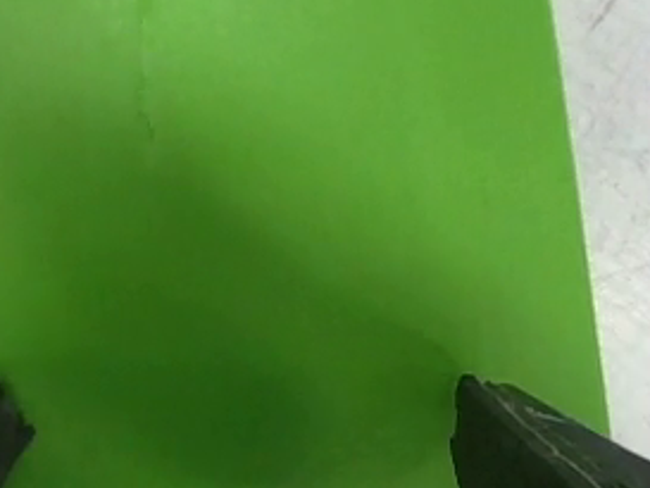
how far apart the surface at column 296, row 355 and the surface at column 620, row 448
58 millimeters.

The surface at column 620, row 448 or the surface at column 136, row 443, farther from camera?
The surface at column 136, row 443.

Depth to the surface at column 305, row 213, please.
150 millimeters.

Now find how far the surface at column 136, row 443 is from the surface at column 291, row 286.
36 millimeters.

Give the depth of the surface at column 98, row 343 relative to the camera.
147 millimeters.

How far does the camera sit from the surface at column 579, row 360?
167 millimeters.

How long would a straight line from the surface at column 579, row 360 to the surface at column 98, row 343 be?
82 millimeters.

